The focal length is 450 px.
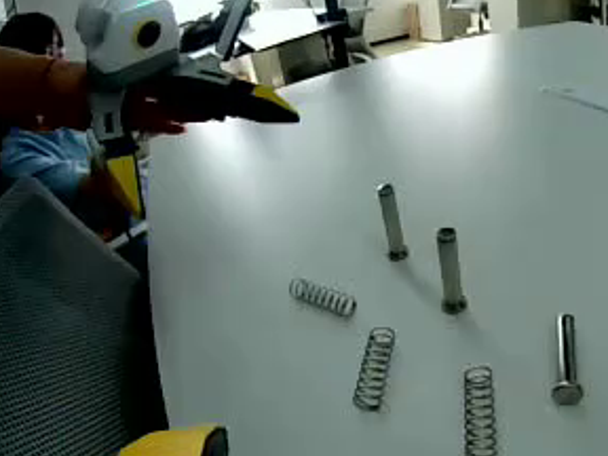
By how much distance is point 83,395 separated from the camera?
0.258 metres

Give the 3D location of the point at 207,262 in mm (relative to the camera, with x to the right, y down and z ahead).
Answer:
(-88, 30, 398)

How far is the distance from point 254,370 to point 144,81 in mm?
239

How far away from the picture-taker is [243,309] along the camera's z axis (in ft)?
1.083

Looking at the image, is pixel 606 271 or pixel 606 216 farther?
pixel 606 216

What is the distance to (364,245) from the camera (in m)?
0.355

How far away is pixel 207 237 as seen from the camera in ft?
1.428

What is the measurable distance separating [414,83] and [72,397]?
667 mm

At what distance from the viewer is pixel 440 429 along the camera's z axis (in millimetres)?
203

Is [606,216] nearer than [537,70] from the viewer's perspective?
Yes

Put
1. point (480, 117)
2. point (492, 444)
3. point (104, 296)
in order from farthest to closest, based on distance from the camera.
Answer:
point (480, 117) → point (104, 296) → point (492, 444)

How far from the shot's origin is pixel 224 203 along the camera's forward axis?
0.491 meters

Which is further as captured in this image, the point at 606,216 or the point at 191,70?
the point at 191,70

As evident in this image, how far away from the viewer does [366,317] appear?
0.944ft

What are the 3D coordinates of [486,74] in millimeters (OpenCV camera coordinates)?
(299, -266, 687)

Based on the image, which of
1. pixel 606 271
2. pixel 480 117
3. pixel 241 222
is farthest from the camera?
pixel 480 117

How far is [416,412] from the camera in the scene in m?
0.216

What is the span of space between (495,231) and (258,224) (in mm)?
219

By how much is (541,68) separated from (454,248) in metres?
0.610

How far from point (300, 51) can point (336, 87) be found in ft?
6.472

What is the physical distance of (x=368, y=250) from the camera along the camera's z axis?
34.9 centimetres

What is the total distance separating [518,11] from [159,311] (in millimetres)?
4066

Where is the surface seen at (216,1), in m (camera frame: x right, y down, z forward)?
(-0.983, -2.138, 3.932)
